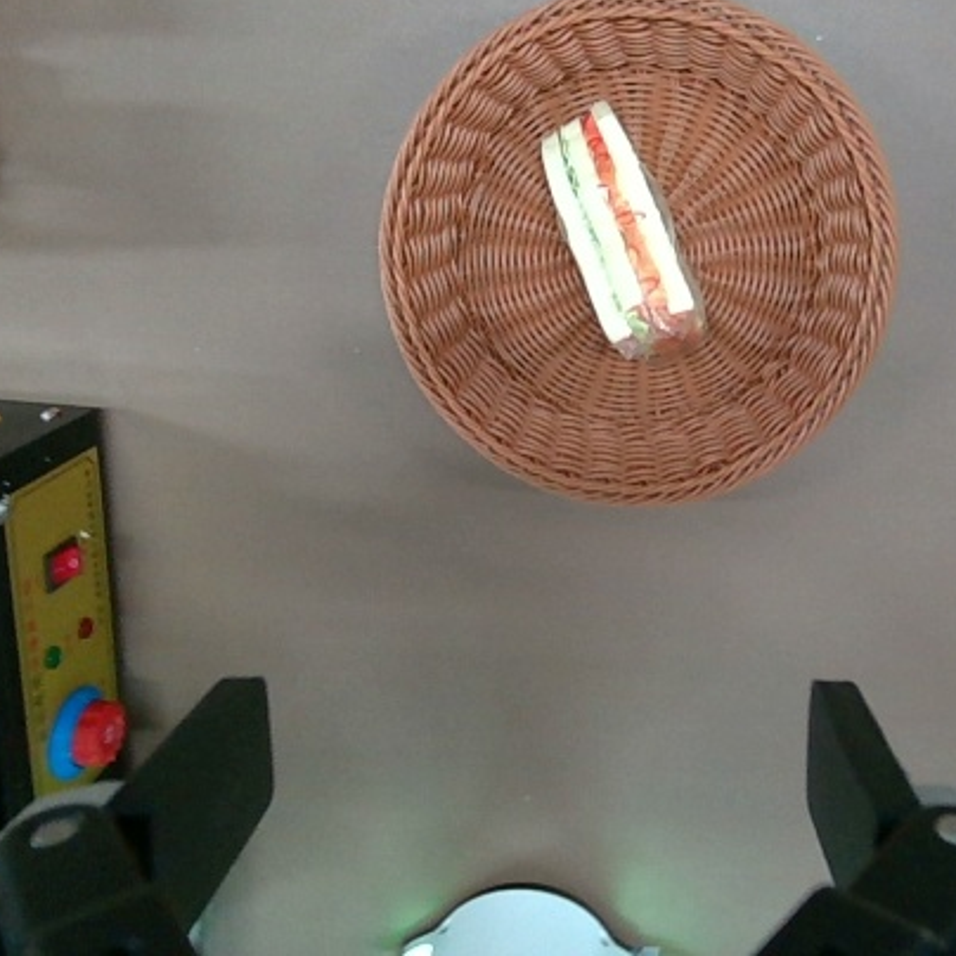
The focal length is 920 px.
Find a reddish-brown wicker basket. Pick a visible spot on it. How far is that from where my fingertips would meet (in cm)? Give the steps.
Where the fingertips would meet: at (546, 694), depth: about 16.3 cm
Reddish-brown wicker basket: at (753, 138), depth: about 54.3 cm
Ahead = object depth - fingertip depth = 54.3 - 16.3 = 38.0 cm
Right of the fingertips: about 9.4 cm
Down from the fingertips: about -20.7 cm
Straight-line distance = sqrt(ahead^2 + right^2 + down^2) = sqrt(38.0^2 + 9.4^2 + (-20.7)^2) = 44.3 cm
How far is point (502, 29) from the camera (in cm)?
48.9
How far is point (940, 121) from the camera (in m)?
0.551
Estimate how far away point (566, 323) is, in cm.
57.7
